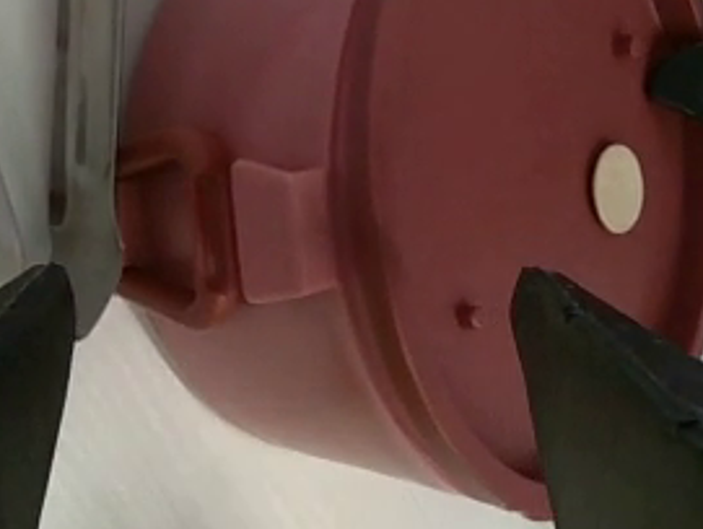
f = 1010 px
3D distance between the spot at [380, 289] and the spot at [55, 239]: 0.069 m
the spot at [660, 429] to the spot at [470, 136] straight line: 0.107 m
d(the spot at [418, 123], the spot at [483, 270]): 0.035 m
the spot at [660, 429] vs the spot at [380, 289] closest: the spot at [660, 429]
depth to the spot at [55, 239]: 0.199 m
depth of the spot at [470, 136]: 0.196 m
